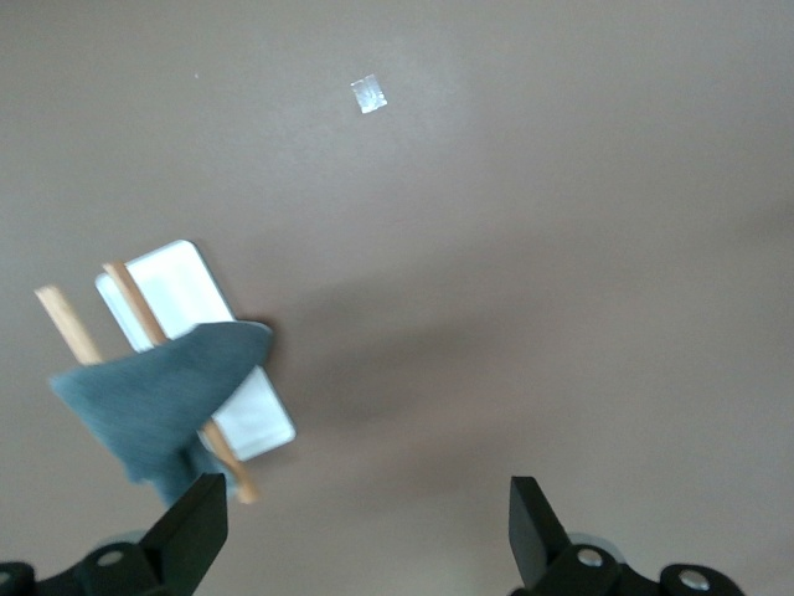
How far is the cloth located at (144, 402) beyond where the jaws currently end, along the gripper axis?
A: 0.11m B: 0.21m
B
hmm, the cloth... left of my hand or right?
A: right B: left
B
